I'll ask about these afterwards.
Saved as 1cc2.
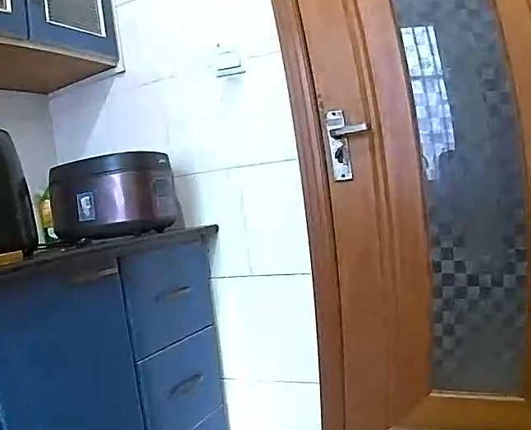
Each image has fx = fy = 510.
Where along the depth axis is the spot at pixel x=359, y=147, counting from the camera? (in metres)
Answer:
around 1.24 m
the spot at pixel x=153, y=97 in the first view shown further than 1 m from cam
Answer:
yes
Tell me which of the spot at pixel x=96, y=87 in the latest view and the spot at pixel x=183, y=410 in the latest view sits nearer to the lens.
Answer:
the spot at pixel x=183, y=410 in the latest view
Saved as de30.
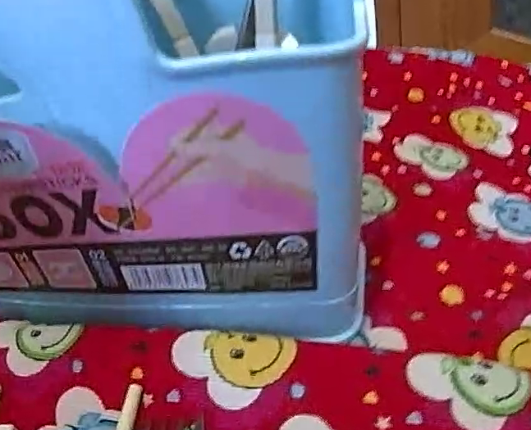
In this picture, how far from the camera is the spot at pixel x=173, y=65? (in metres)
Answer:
around 0.11 m
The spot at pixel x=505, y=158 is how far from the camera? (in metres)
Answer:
around 0.25 m
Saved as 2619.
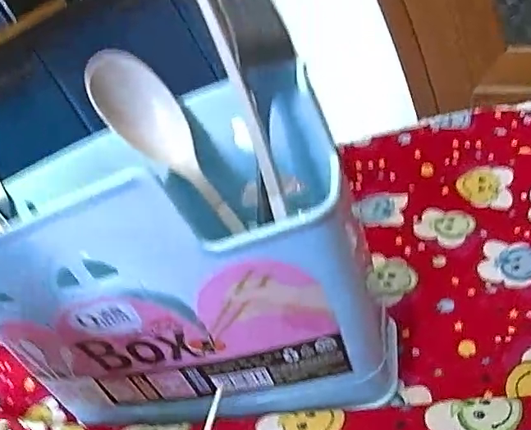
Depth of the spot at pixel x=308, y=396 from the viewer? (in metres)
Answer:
around 0.21 m
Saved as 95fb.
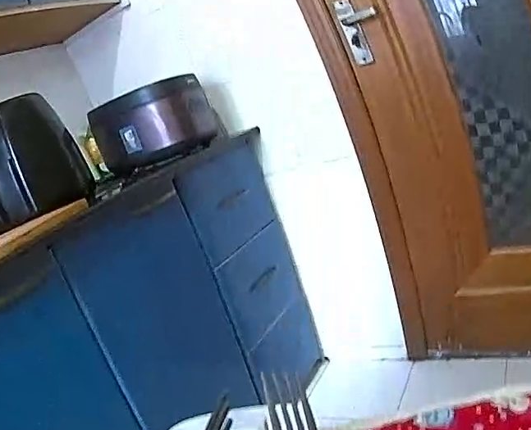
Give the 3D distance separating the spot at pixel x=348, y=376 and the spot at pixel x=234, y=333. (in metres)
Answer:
around 0.50 m
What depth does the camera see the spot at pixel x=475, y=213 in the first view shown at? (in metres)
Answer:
around 1.16 m
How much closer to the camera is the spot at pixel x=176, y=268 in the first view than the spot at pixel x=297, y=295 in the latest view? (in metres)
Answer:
0.29 m
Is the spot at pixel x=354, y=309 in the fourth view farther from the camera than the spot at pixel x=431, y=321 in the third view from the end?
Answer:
yes
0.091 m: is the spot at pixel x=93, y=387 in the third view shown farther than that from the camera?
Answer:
yes
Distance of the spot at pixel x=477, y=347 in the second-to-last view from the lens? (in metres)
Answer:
around 0.22 m
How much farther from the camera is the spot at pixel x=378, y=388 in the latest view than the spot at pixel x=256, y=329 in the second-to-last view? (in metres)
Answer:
1.21 m
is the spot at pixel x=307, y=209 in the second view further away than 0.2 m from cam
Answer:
no
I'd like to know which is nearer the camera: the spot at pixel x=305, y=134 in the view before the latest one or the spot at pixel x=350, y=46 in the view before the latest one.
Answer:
the spot at pixel x=305, y=134 in the view before the latest one
